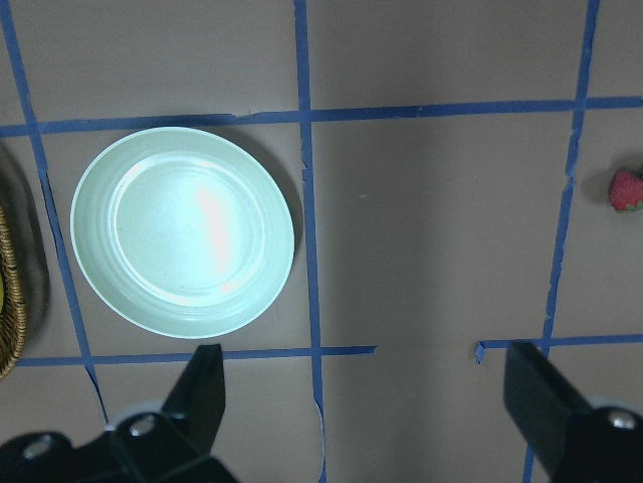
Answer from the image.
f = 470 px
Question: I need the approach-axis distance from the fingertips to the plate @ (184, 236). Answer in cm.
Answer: 27.6 cm.

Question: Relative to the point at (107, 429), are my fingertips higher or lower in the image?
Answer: Higher.

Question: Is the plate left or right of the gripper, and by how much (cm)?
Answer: 15.2 cm to the left.

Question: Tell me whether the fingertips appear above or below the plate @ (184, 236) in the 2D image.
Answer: Below.

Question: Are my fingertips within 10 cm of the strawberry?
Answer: No.

